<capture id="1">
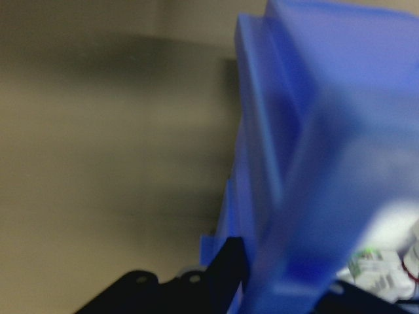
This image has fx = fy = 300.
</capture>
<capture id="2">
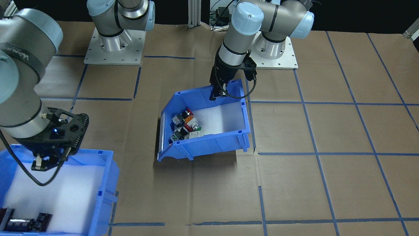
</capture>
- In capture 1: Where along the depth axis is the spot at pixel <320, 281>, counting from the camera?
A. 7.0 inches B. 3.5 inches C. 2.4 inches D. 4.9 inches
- B
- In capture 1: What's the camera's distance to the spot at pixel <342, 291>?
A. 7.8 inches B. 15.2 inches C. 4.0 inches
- C
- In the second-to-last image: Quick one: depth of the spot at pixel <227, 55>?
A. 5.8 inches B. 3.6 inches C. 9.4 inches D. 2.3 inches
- C
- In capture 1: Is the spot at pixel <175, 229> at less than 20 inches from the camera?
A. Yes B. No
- A
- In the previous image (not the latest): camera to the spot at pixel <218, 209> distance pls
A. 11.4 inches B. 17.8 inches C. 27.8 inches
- A
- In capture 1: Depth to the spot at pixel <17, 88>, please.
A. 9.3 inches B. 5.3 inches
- A
